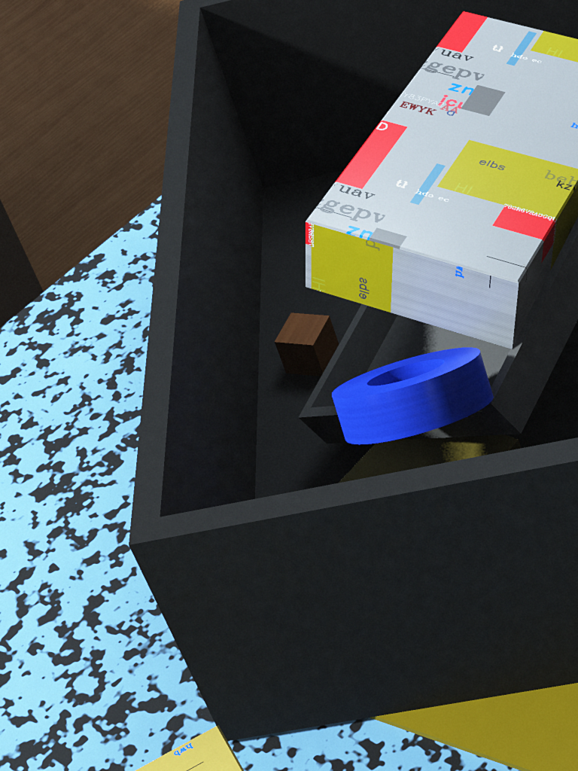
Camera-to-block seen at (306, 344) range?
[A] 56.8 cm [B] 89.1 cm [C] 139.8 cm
B
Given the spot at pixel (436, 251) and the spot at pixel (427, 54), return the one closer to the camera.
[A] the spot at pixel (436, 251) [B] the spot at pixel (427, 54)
A
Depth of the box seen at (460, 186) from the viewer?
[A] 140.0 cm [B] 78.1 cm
B
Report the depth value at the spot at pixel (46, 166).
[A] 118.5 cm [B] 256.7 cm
B
